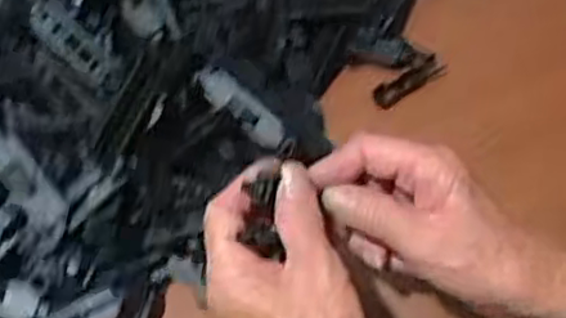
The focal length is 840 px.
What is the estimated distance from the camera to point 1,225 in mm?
454

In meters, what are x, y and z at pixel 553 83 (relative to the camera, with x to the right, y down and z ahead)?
(0.194, -0.055, 0.589)

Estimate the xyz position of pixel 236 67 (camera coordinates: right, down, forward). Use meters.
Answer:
(-0.029, -0.057, 0.535)

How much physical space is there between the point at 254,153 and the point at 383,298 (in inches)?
4.65

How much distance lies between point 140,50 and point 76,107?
0.172 ft

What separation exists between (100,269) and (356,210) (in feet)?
0.53

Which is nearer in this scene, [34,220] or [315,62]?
[34,220]

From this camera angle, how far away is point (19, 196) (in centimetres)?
46.0

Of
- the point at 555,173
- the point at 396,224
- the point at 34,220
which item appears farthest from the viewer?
the point at 555,173

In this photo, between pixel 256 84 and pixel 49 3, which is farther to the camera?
pixel 256 84

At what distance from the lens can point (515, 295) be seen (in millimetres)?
393

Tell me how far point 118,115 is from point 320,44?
158 millimetres

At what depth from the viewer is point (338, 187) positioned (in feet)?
1.37

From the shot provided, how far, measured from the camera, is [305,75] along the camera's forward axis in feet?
1.82

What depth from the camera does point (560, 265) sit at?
15.51 inches

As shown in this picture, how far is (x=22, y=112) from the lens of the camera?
46.7 centimetres

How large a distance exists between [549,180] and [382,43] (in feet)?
0.49

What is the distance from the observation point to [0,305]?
0.47 metres

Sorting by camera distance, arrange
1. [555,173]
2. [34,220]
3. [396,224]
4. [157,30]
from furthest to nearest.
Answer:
1. [555,173]
2. [157,30]
3. [34,220]
4. [396,224]

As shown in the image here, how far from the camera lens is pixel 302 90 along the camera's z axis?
0.55 metres

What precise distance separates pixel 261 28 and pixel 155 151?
0.391ft

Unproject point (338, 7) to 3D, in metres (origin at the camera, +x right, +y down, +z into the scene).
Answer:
(0.039, -0.106, 0.587)
